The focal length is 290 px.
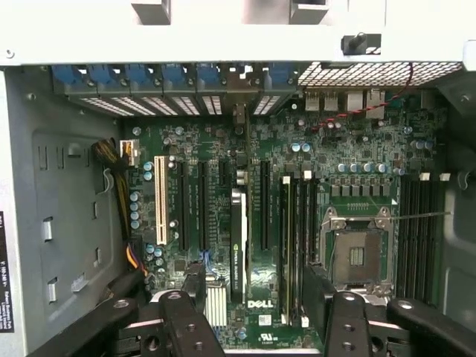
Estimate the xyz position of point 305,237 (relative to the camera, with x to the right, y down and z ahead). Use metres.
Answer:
(0.069, 0.056, 0.298)

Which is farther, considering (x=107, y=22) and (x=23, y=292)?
(x=107, y=22)

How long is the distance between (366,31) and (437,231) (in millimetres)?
252

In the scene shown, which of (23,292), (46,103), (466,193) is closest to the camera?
(23,292)

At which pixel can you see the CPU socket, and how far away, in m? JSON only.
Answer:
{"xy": [357, 252], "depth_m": 0.301}

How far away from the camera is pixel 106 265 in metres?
0.255

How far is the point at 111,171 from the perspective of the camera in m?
0.250

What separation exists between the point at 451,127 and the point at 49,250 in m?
0.359

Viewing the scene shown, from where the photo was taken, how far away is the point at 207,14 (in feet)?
0.967

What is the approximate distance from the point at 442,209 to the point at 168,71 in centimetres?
30.1

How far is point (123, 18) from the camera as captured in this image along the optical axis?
0.295 metres

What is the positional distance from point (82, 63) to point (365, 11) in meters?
0.291

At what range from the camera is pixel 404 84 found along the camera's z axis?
0.248 m

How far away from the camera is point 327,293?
10.7 centimetres

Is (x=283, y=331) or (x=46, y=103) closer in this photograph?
(x=46, y=103)

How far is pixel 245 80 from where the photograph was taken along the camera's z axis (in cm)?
17.9

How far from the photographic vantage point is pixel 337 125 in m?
0.280

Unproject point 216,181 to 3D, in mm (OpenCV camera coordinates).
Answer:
(-20, 0, 293)

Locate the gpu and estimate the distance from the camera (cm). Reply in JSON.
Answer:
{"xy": [238, 246], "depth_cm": 22.6}
